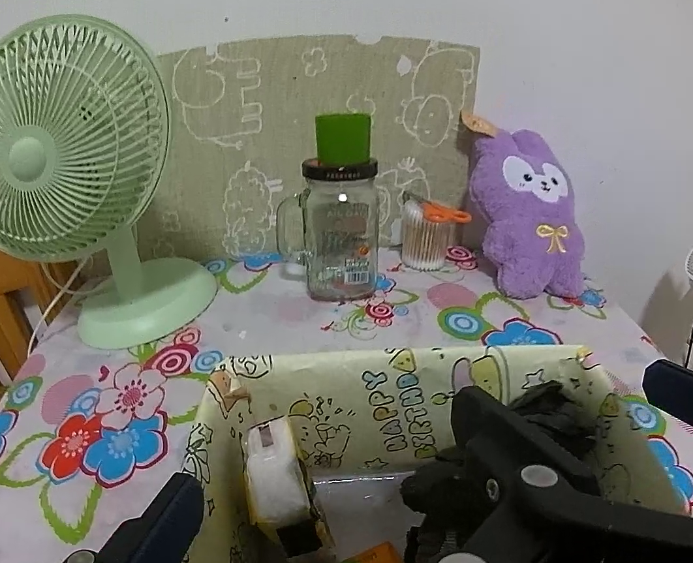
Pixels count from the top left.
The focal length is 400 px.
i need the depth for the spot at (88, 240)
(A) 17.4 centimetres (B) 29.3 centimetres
B

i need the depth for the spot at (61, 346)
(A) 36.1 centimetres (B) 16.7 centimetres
A

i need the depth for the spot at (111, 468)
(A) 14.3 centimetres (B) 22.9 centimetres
B

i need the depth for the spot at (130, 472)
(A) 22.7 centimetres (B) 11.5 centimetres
A

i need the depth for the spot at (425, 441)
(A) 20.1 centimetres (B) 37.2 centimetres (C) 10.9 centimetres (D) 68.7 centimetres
A

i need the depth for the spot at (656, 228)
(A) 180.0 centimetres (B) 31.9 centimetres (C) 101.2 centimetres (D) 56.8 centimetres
D

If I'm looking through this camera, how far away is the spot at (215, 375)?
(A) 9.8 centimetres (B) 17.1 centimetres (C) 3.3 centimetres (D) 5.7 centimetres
B

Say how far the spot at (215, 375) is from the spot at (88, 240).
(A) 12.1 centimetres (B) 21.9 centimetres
B

